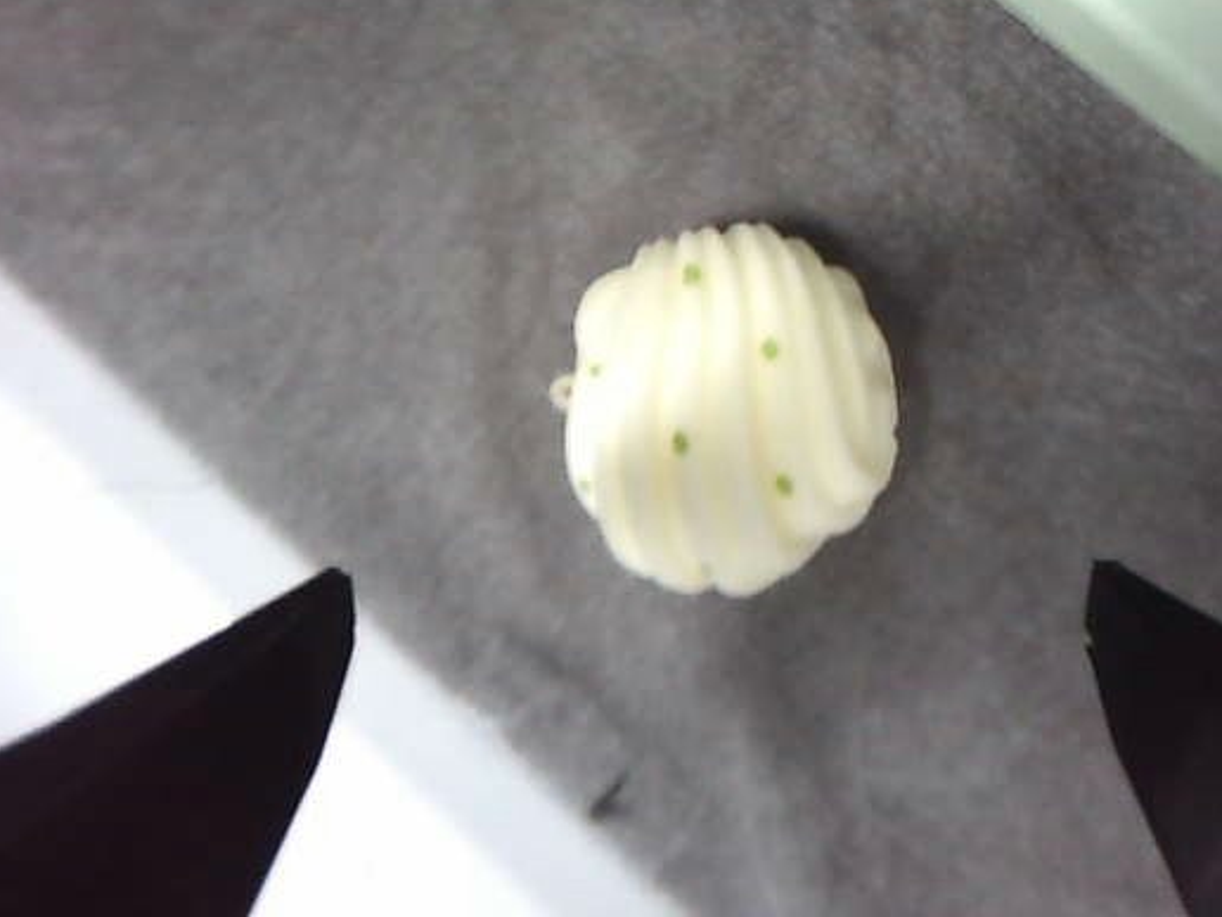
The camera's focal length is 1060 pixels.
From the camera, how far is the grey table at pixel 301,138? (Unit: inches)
~7.7in
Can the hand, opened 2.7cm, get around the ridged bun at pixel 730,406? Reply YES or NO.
NO
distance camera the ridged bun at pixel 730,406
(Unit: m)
~0.157m
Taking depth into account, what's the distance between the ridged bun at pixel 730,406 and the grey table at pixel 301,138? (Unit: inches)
~3.9in
